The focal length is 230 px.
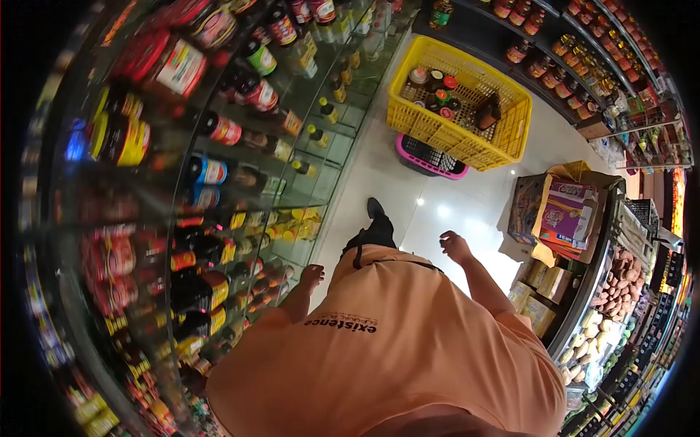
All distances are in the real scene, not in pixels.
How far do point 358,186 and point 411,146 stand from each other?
0.459 meters

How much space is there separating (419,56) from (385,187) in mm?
888

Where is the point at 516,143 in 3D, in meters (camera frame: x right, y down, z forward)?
(0.642, -0.322, 0.703)

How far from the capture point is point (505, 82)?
643mm

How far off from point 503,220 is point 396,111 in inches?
48.35

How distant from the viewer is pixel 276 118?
24.83 inches

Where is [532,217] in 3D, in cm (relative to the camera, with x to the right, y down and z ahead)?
(116.8, -3.5, 116.9)

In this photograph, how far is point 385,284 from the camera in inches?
15.11

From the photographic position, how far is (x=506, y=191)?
146.0cm

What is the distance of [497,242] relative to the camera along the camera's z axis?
149.7 cm

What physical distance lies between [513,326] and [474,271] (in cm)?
22.9

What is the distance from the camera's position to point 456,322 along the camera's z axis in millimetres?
261

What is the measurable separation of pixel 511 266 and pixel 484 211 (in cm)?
51.1

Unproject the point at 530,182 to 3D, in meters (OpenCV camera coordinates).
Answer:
(1.238, -0.290, 1.245)

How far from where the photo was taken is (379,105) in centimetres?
148.7

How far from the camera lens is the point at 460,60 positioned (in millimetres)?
706

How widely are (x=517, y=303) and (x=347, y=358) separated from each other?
1.823 m

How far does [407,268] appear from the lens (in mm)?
446
